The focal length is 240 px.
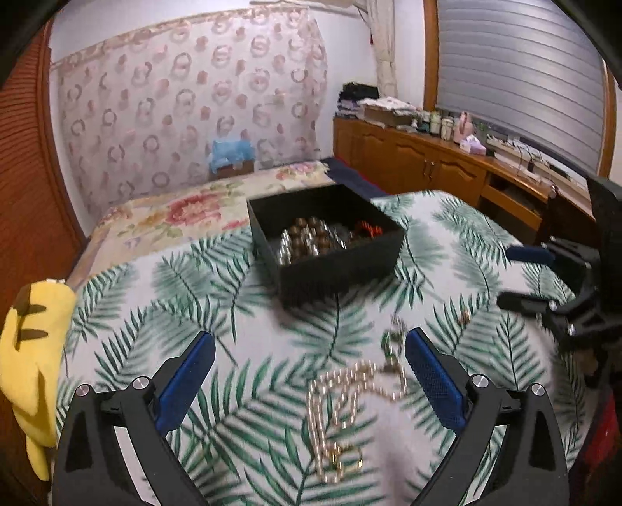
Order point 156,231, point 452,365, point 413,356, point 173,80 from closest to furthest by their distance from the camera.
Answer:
1. point 452,365
2. point 413,356
3. point 156,231
4. point 173,80

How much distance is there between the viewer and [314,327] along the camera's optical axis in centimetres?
20.2

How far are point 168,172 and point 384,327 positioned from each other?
2.027 metres

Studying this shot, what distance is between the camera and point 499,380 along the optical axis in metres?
0.144

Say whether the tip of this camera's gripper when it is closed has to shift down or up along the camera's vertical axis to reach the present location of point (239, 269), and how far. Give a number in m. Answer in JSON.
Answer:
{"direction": "up", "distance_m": 0.030}

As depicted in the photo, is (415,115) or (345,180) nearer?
(345,180)

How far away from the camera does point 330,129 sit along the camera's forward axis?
2.021 meters

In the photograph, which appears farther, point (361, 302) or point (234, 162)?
point (234, 162)

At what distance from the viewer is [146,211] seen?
96.6 centimetres

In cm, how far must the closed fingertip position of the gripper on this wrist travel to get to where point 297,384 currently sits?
6.4

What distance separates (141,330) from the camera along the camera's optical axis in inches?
7.47

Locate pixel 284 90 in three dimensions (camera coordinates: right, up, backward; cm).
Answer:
(-21.8, 146.2, -161.3)

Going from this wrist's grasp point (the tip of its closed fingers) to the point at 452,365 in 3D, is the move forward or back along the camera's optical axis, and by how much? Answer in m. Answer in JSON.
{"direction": "back", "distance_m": 0.055}

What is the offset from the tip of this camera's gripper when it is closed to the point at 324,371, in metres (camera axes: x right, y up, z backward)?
(0.010, -0.047, -0.040)

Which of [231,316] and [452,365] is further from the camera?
[231,316]

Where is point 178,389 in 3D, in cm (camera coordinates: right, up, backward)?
(-4.8, -4.5, -6.8)

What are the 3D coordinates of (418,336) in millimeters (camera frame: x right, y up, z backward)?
(50, -33, -100)

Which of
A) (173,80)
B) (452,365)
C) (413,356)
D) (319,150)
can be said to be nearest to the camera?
(452,365)

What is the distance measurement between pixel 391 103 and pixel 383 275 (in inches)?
70.68

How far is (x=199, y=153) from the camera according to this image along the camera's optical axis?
1.652m

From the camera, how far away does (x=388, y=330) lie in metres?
0.198

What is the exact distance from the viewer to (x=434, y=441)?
11.9 centimetres

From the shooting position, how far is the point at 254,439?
0.420 ft

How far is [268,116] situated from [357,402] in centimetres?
210.3

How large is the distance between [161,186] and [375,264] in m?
2.020

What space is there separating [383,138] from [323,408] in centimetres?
182.8

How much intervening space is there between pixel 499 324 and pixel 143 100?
7.154ft
